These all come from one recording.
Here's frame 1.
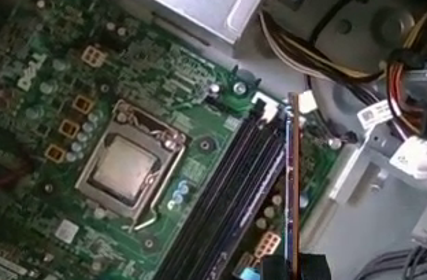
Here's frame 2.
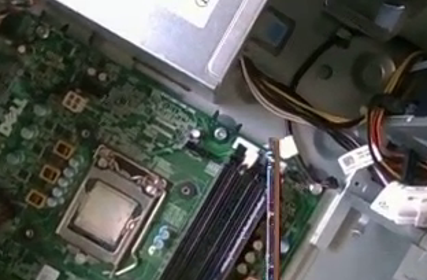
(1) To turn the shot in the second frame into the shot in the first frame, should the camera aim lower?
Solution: yes
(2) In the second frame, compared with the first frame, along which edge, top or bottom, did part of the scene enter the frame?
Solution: top
